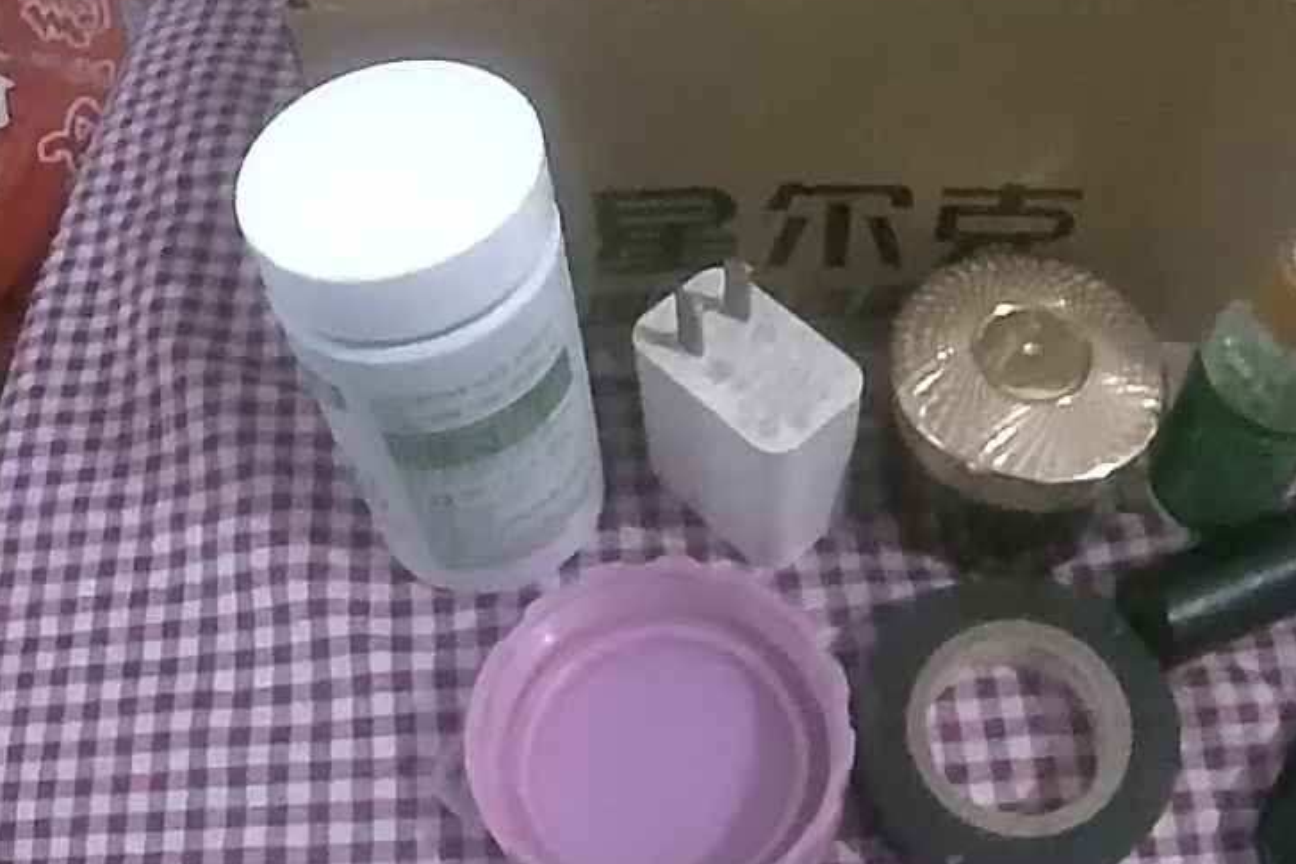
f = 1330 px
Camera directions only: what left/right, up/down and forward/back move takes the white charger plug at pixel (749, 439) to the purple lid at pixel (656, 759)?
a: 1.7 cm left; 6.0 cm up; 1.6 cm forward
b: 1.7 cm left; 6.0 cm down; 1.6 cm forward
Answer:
b
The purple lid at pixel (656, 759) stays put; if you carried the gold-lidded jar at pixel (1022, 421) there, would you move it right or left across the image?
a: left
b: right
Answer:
a
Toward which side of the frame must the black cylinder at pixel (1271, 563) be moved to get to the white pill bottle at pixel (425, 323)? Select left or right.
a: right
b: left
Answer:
b
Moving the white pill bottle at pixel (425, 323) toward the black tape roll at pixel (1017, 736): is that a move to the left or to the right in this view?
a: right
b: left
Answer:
a
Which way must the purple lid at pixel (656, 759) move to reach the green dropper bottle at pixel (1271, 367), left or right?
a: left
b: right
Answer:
b
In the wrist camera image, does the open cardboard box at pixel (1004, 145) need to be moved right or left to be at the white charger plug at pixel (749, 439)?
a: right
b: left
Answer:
b
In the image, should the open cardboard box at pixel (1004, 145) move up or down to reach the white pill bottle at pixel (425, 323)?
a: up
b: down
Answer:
b
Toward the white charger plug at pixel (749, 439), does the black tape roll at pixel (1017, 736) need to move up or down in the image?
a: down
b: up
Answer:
b
